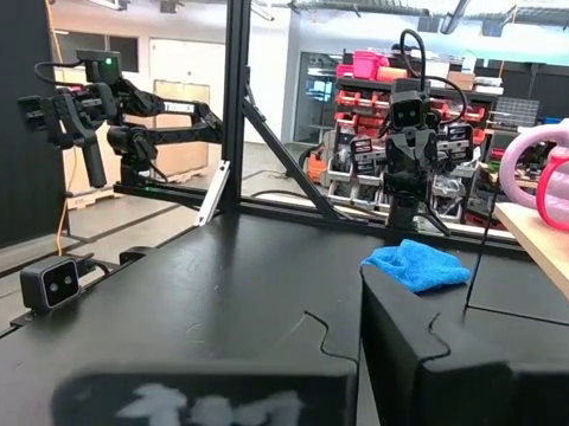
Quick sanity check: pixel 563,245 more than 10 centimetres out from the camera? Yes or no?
yes

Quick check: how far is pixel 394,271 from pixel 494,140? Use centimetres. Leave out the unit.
288.8

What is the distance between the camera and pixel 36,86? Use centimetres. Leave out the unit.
232.6

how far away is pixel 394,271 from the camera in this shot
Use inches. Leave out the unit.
20.4

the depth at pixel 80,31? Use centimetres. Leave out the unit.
435.6

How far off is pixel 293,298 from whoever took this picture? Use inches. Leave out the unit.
19.2

